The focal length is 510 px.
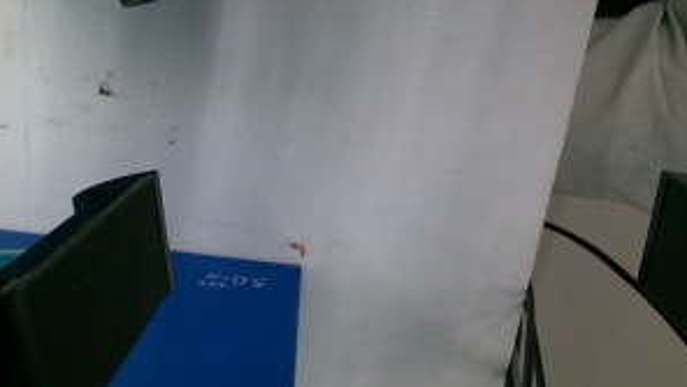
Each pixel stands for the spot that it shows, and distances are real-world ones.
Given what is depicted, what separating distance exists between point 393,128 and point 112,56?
15.4 centimetres

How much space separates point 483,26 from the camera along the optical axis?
0.269 meters

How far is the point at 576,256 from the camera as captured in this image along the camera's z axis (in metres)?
0.989

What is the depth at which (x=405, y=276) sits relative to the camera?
0.308 m

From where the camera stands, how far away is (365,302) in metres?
0.312

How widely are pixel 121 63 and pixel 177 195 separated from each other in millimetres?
76

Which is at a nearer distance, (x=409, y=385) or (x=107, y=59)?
(x=107, y=59)

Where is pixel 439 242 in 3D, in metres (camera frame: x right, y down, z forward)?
(0.058, 0.029, 0.303)

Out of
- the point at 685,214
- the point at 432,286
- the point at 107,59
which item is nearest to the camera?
the point at 685,214

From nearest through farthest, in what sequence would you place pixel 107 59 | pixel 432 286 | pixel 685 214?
pixel 685 214 < pixel 107 59 < pixel 432 286

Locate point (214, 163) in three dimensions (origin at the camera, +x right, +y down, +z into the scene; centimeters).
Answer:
(-7.1, -1.7, 28.2)

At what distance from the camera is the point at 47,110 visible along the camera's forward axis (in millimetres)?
270

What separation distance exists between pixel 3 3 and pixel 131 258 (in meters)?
0.241

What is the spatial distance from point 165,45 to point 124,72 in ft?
0.088

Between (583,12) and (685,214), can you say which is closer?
(685,214)

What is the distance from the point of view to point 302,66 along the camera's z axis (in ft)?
0.887

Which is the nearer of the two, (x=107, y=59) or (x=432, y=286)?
(x=107, y=59)

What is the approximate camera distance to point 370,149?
285 mm

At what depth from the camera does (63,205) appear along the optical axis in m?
0.285

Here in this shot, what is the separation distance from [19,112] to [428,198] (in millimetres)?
227

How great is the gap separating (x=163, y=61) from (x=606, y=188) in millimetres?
381

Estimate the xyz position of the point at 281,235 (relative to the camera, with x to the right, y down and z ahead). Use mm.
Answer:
(-36, 24, 296)

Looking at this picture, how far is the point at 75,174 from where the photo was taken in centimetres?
28.0
